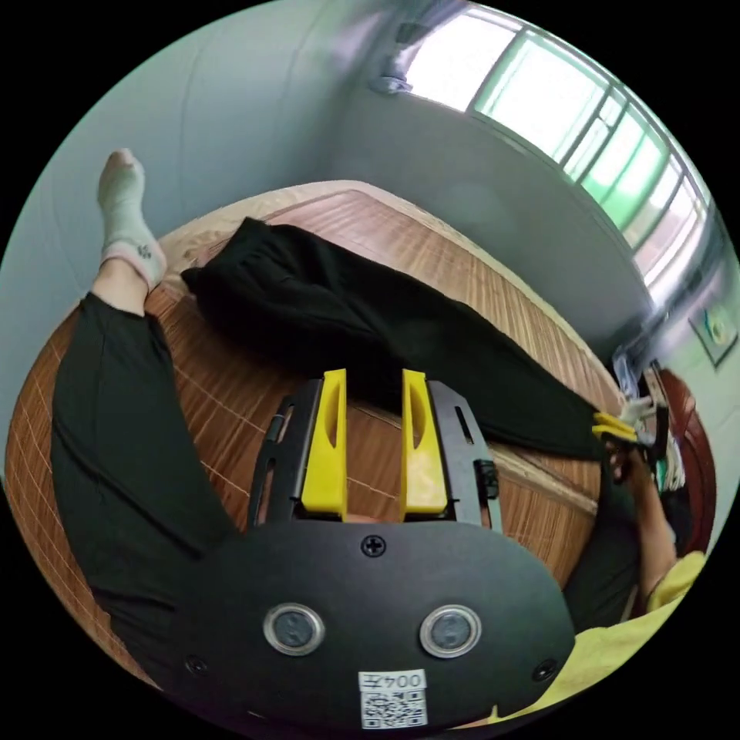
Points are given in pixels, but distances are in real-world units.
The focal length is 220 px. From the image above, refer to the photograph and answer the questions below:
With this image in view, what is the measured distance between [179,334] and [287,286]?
18.7 cm

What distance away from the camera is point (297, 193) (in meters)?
0.509

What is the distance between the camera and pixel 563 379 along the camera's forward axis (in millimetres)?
575

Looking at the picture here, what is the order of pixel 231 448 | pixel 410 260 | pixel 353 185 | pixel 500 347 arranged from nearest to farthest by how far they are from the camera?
pixel 231 448, pixel 500 347, pixel 410 260, pixel 353 185

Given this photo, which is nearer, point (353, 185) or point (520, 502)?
point (520, 502)

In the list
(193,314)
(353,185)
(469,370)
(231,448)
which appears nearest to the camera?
(231,448)

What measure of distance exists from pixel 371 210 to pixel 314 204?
0.228 m

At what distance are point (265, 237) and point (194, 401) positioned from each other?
30.2 centimetres

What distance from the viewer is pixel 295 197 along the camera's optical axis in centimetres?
49.5

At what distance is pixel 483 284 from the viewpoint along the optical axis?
64.7cm

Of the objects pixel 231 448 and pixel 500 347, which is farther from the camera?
pixel 500 347

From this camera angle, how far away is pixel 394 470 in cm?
25.7

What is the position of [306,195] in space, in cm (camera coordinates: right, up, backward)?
(-20.5, 56.9, -52.4)

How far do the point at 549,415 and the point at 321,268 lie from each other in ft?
1.942

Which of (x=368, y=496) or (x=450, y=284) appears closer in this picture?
(x=368, y=496)

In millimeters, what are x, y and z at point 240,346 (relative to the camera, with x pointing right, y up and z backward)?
(-184, 42, -271)

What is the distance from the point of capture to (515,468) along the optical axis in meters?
0.321

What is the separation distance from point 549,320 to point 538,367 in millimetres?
503

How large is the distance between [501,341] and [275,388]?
1.553ft

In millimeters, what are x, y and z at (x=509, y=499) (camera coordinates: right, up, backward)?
(216, -192, -269)

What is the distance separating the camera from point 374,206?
0.671 meters

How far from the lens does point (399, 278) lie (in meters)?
0.403

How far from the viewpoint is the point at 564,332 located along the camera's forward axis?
0.800 m
